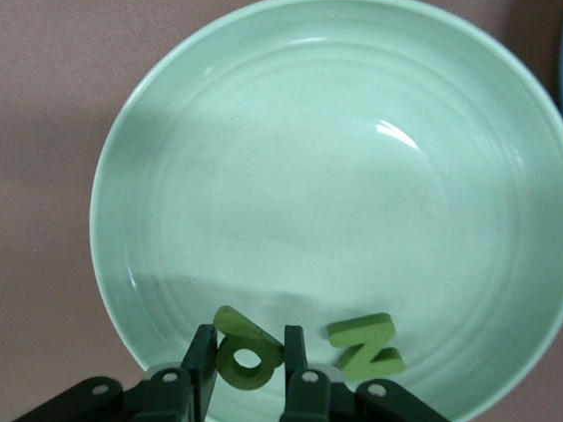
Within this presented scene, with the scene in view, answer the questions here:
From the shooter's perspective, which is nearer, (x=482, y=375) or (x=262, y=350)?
(x=262, y=350)

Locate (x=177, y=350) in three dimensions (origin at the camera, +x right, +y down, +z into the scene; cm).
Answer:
(-5.1, 6.9, 18.7)

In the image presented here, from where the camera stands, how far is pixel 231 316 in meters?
0.15

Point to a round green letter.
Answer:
[248, 351]

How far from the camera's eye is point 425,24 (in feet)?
0.45

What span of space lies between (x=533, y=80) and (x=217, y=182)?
5.01 inches

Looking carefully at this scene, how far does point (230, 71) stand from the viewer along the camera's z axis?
15.6 cm

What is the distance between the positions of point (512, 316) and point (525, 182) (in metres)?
0.06

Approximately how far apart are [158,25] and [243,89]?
1.87 inches

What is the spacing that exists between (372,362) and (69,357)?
16.5 centimetres

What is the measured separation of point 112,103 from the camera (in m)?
0.18

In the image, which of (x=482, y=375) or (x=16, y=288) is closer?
(x=482, y=375)

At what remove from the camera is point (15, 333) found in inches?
8.29

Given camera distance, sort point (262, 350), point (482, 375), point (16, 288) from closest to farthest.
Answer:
point (262, 350)
point (482, 375)
point (16, 288)

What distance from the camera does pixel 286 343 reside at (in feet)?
0.47

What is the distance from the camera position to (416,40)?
0.471ft

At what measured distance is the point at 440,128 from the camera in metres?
0.16

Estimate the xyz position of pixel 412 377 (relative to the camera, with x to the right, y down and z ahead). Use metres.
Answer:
(0.063, 0.081, 0.186)
